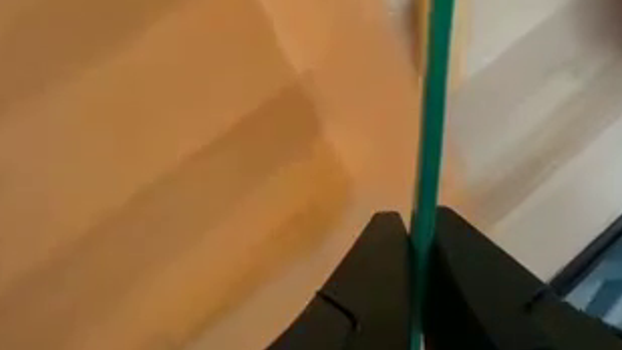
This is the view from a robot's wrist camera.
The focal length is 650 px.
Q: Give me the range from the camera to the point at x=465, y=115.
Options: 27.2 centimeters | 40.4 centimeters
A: 27.2 centimeters
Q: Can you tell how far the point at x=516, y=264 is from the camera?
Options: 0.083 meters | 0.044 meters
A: 0.083 meters
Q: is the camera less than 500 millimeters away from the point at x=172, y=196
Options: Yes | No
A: Yes
